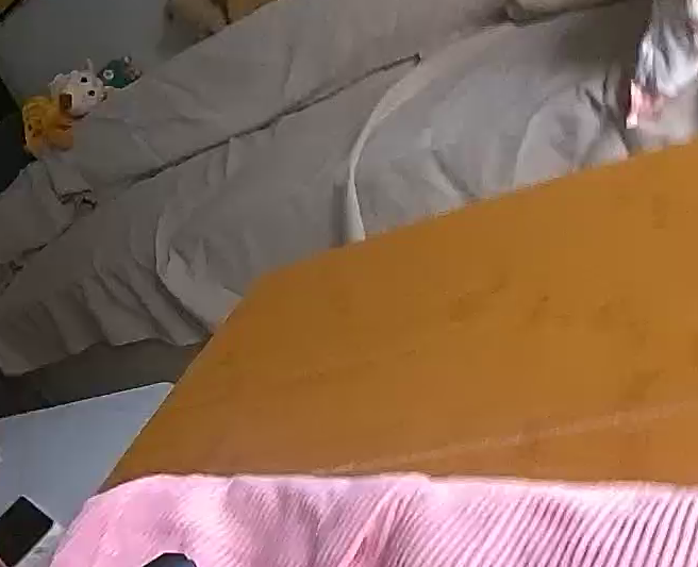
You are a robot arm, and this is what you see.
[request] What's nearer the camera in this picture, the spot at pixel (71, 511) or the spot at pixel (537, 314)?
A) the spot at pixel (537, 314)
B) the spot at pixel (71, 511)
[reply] A)
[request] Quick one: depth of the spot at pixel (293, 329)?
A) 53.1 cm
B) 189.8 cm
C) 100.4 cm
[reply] A)
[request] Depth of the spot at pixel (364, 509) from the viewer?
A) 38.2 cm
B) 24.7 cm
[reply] B)
